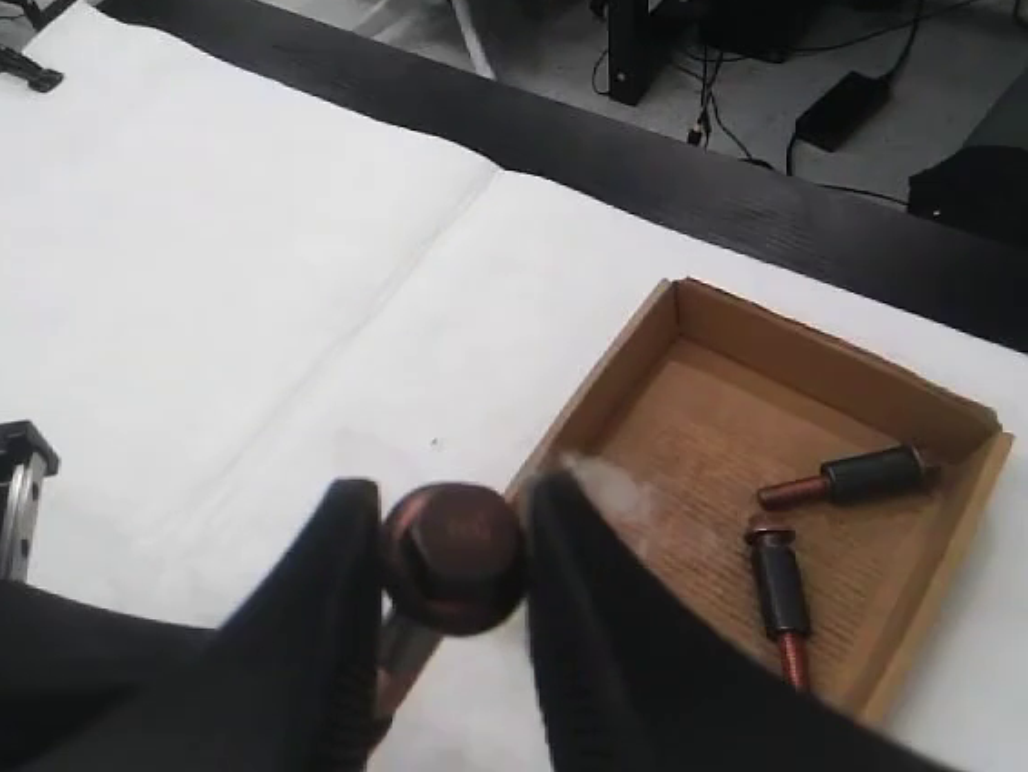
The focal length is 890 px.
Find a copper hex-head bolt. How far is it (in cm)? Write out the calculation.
Location: (885, 473)
Opposite edges: (840, 459), (849, 504)
Size in pixels = √((849 - 840)² + (504 - 459)²) = 46 px
Real size ≈ 1.9 cm
Distance from the camera = focal length × real size / size in pixels = 890 × 1.9 / 46 = 36.8 cm
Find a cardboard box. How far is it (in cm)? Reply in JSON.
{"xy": [720, 398], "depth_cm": 43.0}
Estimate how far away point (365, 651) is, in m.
0.10
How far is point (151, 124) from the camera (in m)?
0.63
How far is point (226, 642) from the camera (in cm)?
7.9
